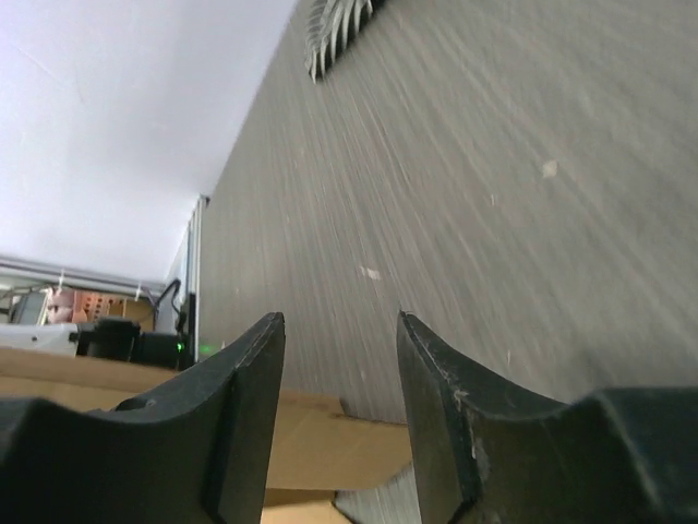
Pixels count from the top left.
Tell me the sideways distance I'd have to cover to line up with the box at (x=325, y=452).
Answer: left 0.2 in
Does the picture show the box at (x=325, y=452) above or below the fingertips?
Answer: below
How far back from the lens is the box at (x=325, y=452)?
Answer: about 7.5 in
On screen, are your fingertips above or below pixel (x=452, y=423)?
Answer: above
